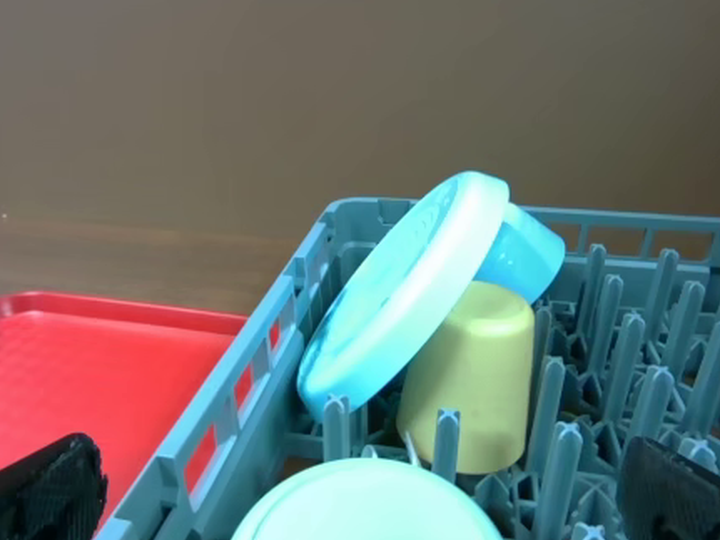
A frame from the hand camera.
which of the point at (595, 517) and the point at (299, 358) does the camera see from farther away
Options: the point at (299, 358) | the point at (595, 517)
the point at (299, 358)
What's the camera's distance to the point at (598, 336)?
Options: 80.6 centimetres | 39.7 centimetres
39.7 centimetres
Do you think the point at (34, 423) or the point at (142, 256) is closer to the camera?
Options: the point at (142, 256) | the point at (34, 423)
the point at (34, 423)
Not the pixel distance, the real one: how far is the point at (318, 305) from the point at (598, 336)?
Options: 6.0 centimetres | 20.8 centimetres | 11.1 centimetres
20.8 centimetres
